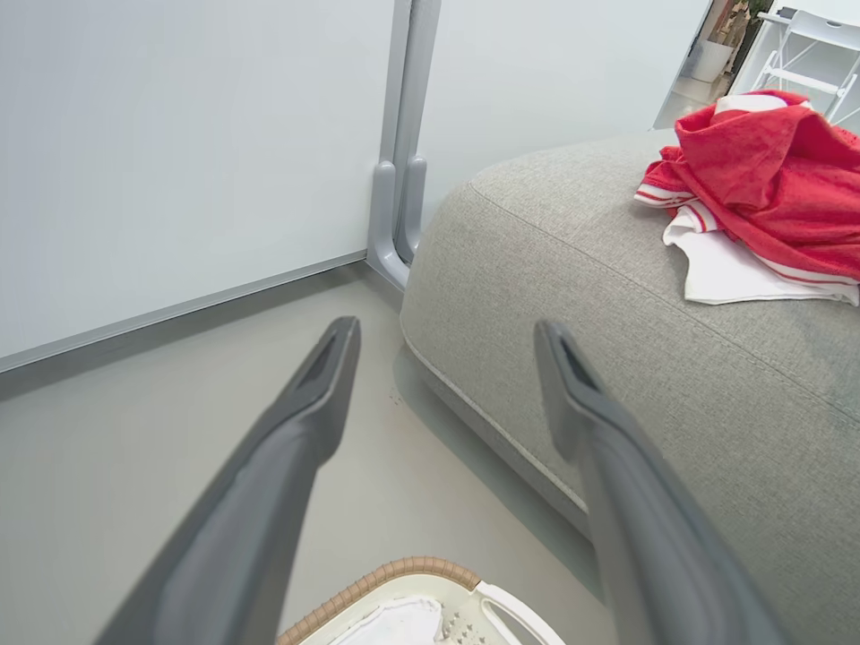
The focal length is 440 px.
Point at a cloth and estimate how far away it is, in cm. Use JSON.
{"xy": [774, 176], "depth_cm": 33.4}
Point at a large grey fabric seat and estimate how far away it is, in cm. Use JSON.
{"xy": [817, 408], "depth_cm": 28.4}
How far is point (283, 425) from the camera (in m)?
0.080
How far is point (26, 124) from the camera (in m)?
0.365
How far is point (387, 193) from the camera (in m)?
0.697
